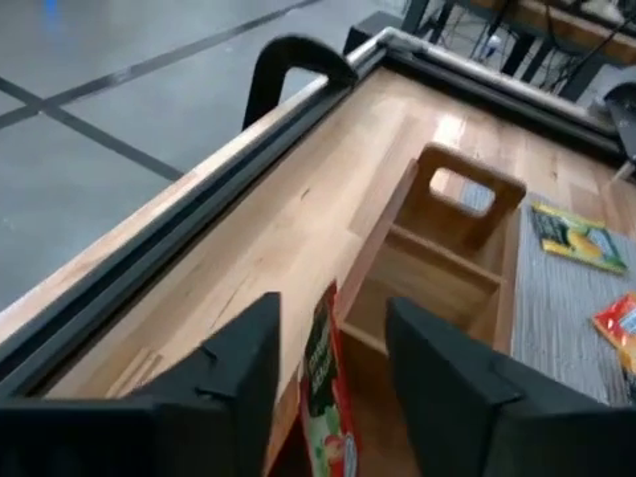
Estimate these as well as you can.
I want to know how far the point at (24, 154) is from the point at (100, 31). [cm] 123.1 cm
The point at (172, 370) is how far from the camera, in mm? 65 mm
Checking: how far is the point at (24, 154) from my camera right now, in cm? 146.5 cm
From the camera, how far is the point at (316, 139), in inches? 14.8 in
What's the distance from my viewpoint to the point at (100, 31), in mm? 2332 mm
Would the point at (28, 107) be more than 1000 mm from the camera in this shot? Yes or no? Yes
